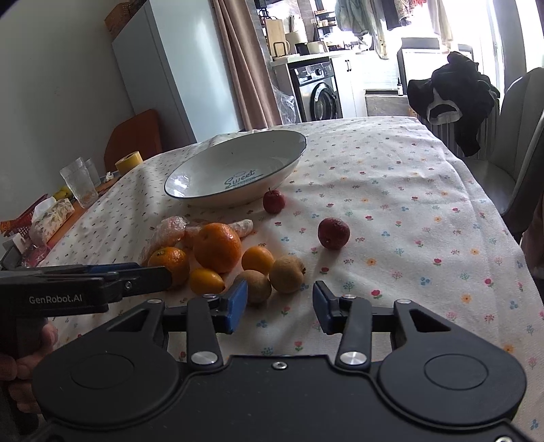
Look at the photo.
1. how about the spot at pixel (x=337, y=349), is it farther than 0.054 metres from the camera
yes
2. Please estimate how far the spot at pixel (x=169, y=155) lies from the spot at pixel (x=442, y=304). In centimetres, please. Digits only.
68.4
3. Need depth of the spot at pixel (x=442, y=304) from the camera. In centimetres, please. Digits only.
13.4
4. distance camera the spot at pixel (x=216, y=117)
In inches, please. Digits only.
45.3
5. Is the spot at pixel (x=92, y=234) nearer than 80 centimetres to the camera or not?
yes
